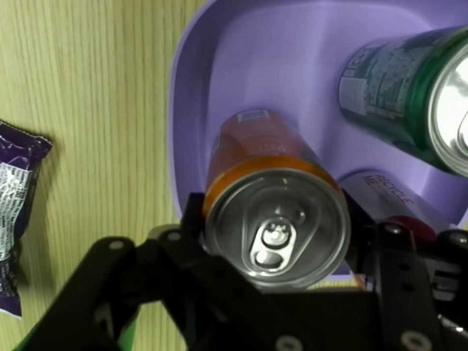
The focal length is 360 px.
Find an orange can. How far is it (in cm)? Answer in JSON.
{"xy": [278, 223], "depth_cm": 14.0}
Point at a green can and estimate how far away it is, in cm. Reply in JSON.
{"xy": [423, 91], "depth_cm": 12.9}
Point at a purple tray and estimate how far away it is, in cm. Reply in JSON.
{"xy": [265, 50], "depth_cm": 22.0}
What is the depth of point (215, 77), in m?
0.228
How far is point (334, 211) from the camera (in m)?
0.138
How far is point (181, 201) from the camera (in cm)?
22.8
